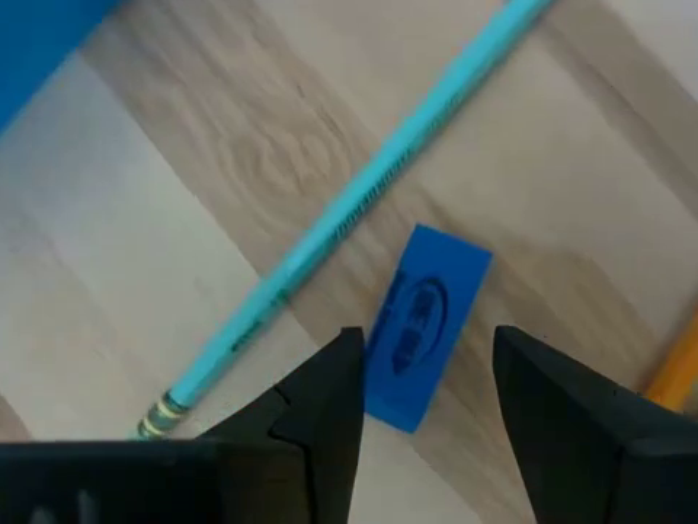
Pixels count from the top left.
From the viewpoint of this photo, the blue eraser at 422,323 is 115 mm away.
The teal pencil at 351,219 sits 123 mm from the camera.
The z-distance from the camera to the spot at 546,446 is 76 mm.
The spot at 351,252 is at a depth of 125 mm.
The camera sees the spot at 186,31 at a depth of 134 mm.
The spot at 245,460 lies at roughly 41 mm from the camera.
